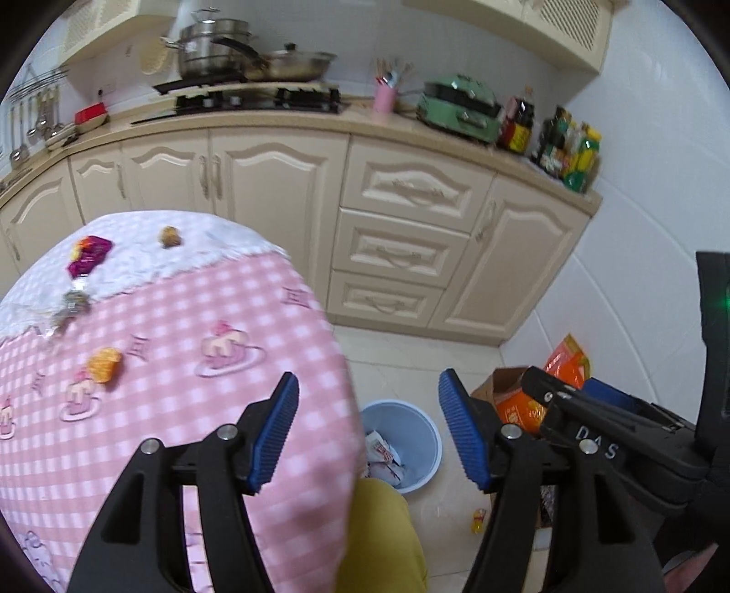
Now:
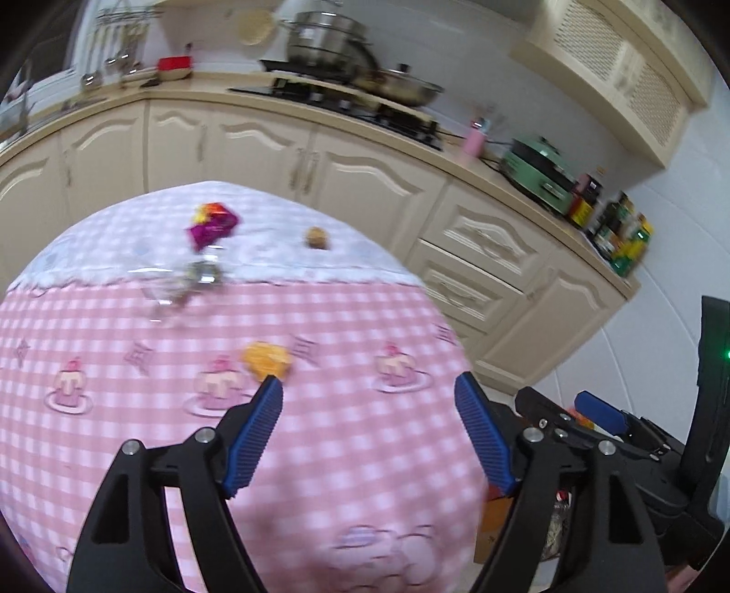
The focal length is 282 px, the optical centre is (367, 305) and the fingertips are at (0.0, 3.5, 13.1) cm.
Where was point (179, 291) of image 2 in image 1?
[56, 322]
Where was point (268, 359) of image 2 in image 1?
[107, 362]
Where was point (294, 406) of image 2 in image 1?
[121, 403]
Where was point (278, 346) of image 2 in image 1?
[117, 349]
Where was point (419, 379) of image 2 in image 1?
[249, 355]
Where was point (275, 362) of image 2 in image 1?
[111, 364]
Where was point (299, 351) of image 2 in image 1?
[134, 349]
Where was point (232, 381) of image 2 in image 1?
[86, 387]
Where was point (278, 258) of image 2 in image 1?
[135, 268]
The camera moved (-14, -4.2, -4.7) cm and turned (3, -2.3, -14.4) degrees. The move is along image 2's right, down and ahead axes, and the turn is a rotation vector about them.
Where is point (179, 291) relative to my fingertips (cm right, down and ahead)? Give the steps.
Match in image 1: (56, 322)
Lens distortion: too large to triangulate
Depth by eye ≈ 22.4 cm
Right of the camera ≈ -17.8 cm
Down from the camera ≈ -1.4 cm
Offset = (right, down, depth) - fingertips = (-17.8, -1.4, 22.4) - (0.0, 3.5, 13.1) = (-17.8, -4.9, 9.3) cm
Between the fingers? no
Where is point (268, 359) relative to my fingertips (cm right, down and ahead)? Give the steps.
Match in image 1: (107, 362)
Lens distortion: too large to triangulate
Depth by eye ≈ 20.6 cm
Right of the camera ≈ -7.6 cm
Down from the camera ≈ 4.2 cm
Offset = (right, down, depth) - fingertips = (-7.6, 4.2, 20.6) - (0.0, 3.5, 13.1) = (-7.6, 0.7, 7.5) cm
Between the fingers? no
